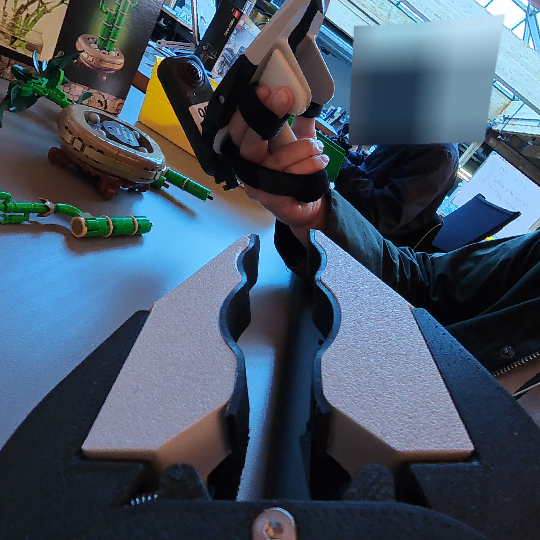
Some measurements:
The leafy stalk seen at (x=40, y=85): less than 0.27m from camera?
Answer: no
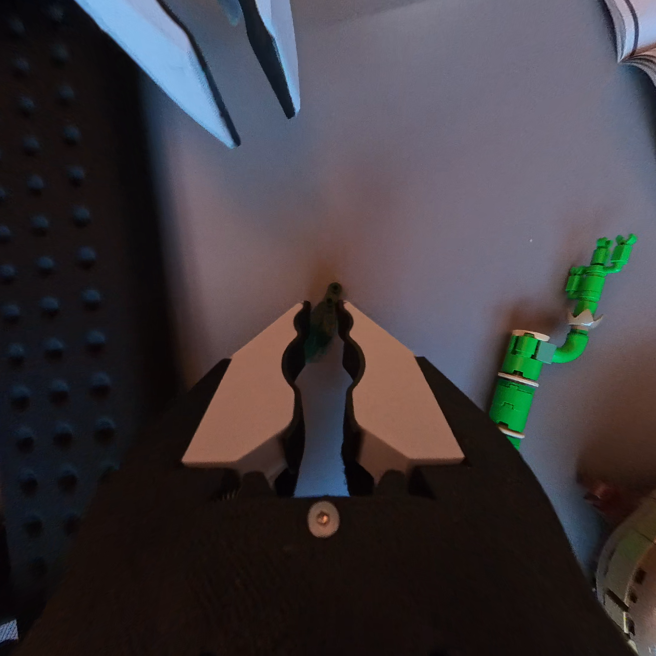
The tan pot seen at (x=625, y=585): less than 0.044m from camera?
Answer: no
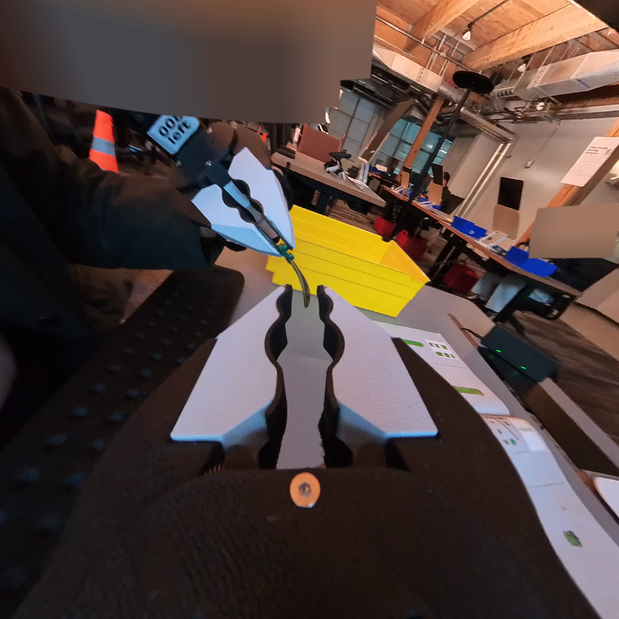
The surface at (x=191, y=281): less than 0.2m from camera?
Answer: no
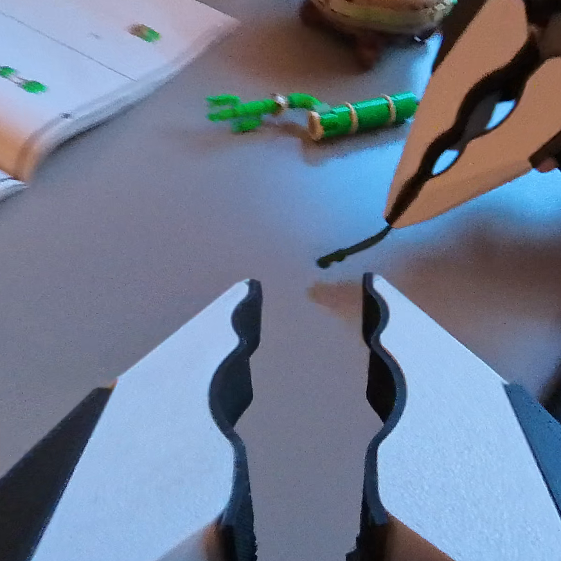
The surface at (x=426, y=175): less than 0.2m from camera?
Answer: no
